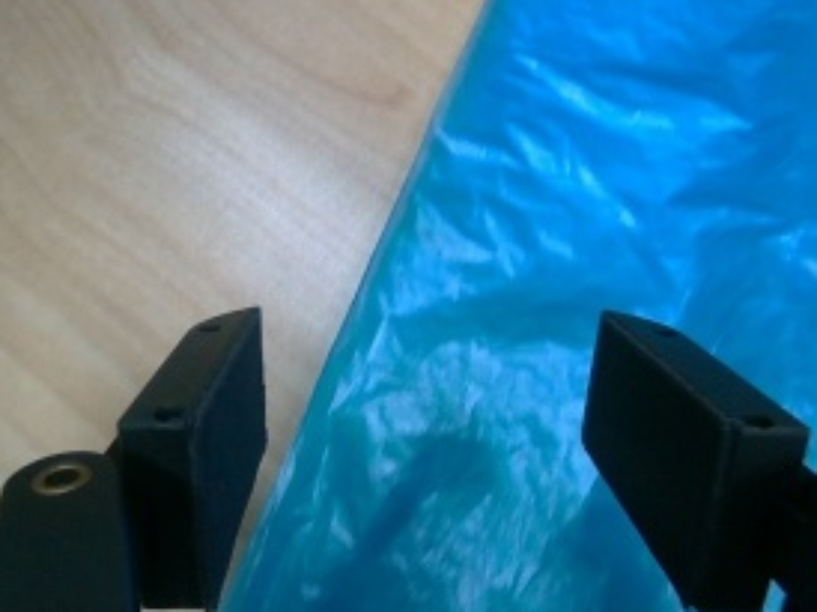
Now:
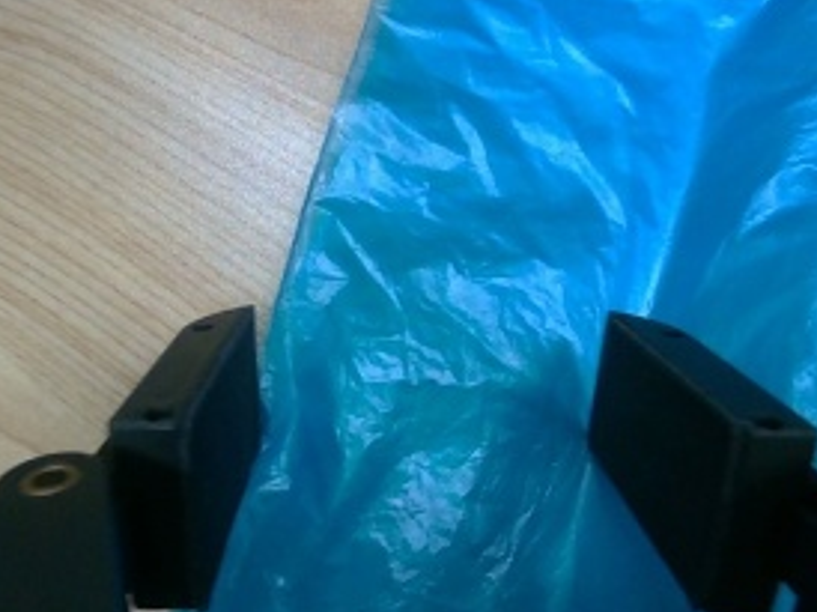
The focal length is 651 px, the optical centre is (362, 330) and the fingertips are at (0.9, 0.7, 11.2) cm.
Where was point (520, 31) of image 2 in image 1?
[546, 155]
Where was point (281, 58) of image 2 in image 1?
[373, 154]
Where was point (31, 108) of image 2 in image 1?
[162, 169]
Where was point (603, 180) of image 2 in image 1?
[607, 281]
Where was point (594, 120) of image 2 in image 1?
[602, 234]
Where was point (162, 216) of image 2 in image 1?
[264, 272]
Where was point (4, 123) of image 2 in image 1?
[139, 179]
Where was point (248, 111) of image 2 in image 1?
[344, 195]
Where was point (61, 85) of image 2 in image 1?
[189, 152]
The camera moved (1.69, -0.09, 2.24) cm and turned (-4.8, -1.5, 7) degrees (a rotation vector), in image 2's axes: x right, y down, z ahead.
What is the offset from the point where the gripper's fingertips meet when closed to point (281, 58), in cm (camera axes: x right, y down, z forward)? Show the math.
Match in image 1: (373, 154)
Lens distortion: small
Without the rotation = (373, 154) rotated by (4.8, 1.5, -7) degrees = (365, 93)
Parallax in x = 365 − 281 = 84 px
Pixels from centre = 365 − 362 = 3 px
Depth = (focal length × move right − pixels from centre × move ahead) ÷ parallax = (651 × 1.69 − 3 × 2.24) ÷ 84 = (1100.19 − 6.72) ÷ 84 = 1093.47 ÷ 84 = 13.0 cm
Right of the camera = (x − centre x) × depth ÷ focal length = (281 − 362) × 13.0 ÷ 651 = -1.6 cm
Down from the camera = (y − centre y) × depth ÷ focal length = (58 − 330) × 13.0 ÷ 651 = -5.4 cm
From the fingertips = (right, down, depth) − fingertips = (-1.6, -5.4, 13.0) − (0.9, 0.7, 11.2) = (-2.5, -6.1, 1.8) cm
Between the fingers? no
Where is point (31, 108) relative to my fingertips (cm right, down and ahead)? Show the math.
Match in image 1: (162, 169)
Lens distortion: small
Without the rotation = (162, 169) rotated by (4.8, 1.5, -7) degrees = (154, 137)
Parallax in x = 154 − 31 = 123 px
Pixels from centre = 154 − 362 = -208 px
Depth = (focal length × move right − pixels from centre × move ahead) ÷ parallax = (651 × 1.69 − (-208) × 2.24) ÷ 123 = (1100.19 − (-465.92)) ÷ 123 = 1566.11 ÷ 123 = 12.7 cm
Right of the camera = (x − centre x) × depth ÷ focal length = (31 − 362) × 12.7 ÷ 651 = -6.5 cm
Down from the camera = (y − centre y) × depth ÷ focal length = (108 − 330) × 12.7 ÷ 651 = -4.3 cm
From the fingertips = (right, down, depth) − fingertips = (-6.5, -4.3, 12.7) − (0.9, 0.7, 11.2) = (-7.4, -5.0, 1.5) cm
Between the fingers? no
